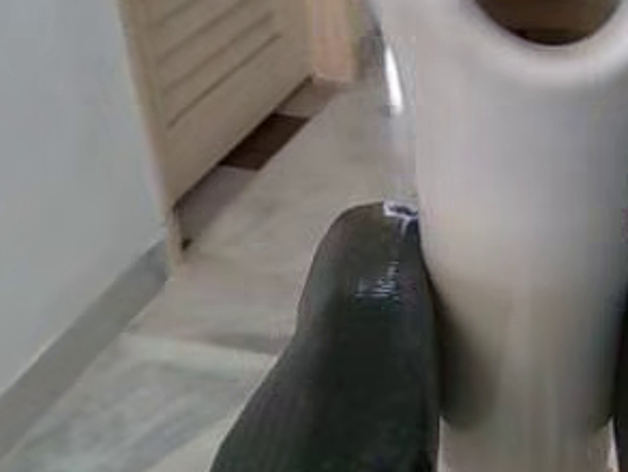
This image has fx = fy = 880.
Can you tell how far the surface at (603, 99) is from the camera? (Unit: mm) Roughly is fine. Digits only.

64

How far away from the viewer does the surface at (464, 177) sit? (Unit: mm) Roughly is fine. Digits only.

71

How much distance separates the camera from the surface at (50, 404)? (Unit: mm) Roughly is fine. Digits only.

1181

What is the distance between the camera and the surface at (558, 374)? (Unit: mm) Roughly is fine. Digits only.

82

what's the real distance the surface at (446, 61) to the surface at (50, 404)
(Unit: mm) Roughly is fine. Digits only.

1188

From the surface at (464, 177), how far is the surface at (509, 413)? (Unit: mm) Roughly is fine. Digits only.

28

